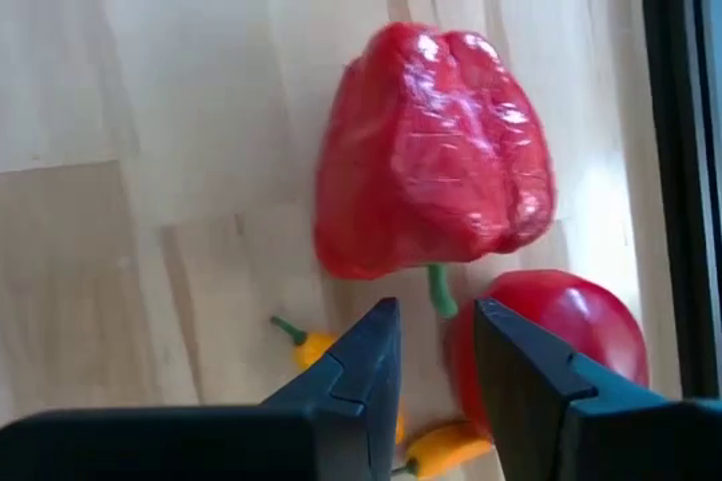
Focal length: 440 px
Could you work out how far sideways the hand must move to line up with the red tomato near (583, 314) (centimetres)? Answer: Probably 4.7 cm right.
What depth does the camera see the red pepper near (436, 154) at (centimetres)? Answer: That's 10.5 cm.
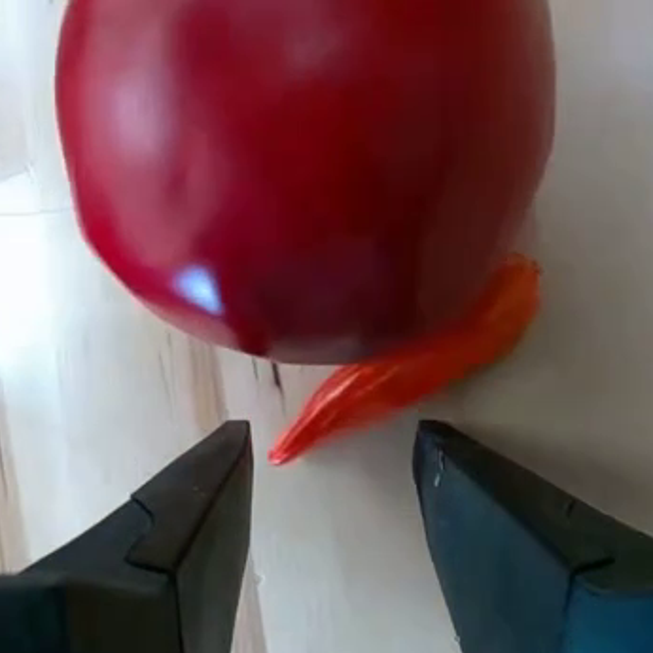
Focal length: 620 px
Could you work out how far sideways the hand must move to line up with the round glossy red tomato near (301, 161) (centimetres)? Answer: Probably 0.8 cm left.
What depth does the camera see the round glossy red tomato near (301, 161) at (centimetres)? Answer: That's 6.0 cm.
